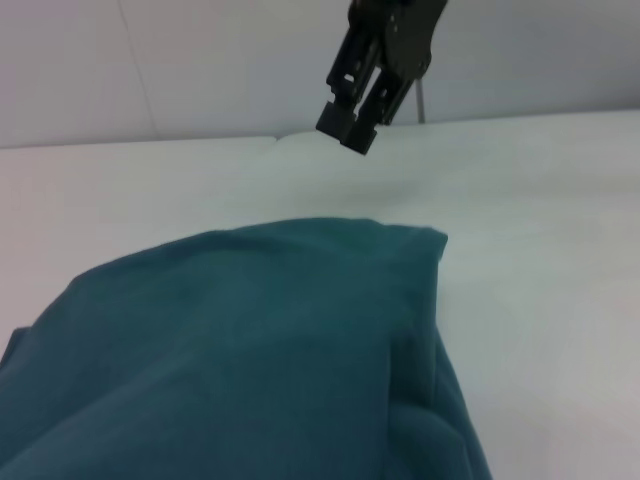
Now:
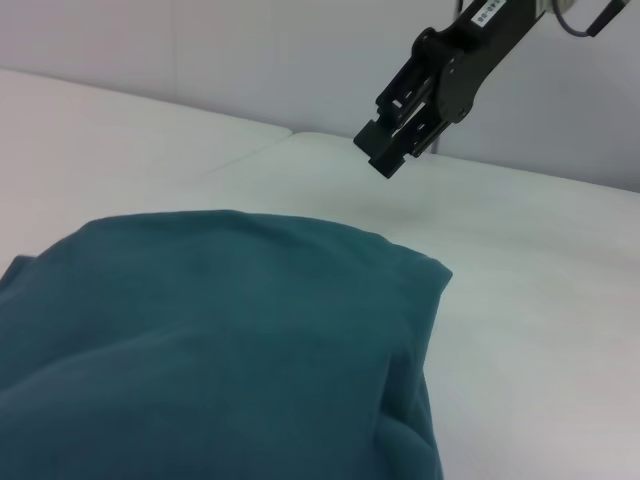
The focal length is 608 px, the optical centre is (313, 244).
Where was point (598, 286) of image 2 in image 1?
[609, 215]
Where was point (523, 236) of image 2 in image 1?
[523, 183]
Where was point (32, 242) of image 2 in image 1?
[28, 310]
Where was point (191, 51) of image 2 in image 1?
[158, 85]
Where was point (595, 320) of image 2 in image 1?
[611, 251]
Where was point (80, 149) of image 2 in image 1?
[68, 207]
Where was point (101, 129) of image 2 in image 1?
[86, 183]
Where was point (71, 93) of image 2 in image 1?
[54, 155]
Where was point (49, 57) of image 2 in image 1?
[27, 126]
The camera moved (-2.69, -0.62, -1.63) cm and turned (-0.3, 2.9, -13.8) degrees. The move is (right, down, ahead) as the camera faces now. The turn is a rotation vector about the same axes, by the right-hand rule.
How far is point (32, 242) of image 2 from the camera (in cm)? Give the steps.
In image 1: (28, 310)
Lens distortion: small
Corrected for the turn = (28, 310) rotated by (0.3, -2.9, 13.8) degrees = (-18, 233)
Parallax in x = -18 - 32 = -50 px
Pixels from centre = -18 - 313 = -331 px
Depth = (focal length * move right - pixels from centre * move ahead) / parallax = (608 * (-2.69) - (-331) * (-1.63)) / (-50) = (-1635.52 - 539.53) / (-50) = -2175.05 / (-50) = 43.5 cm
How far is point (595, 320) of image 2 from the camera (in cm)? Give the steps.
In image 1: (611, 251)
Lens distortion: small
Corrected for the turn = (611, 251) rotated by (0.3, -2.9, 13.8) degrees = (564, 313)
Parallax in x = 564 - 595 = -31 px
Pixels from centre = 564 - 313 = 251 px
Depth = (focal length * move right - pixels from centre * move ahead) / parallax = (608 * (-2.69) - 251 * (-1.63)) / (-31) = (-1635.52 - (-409.13)) / (-31) = -1226.39 / (-31) = 39.6 cm
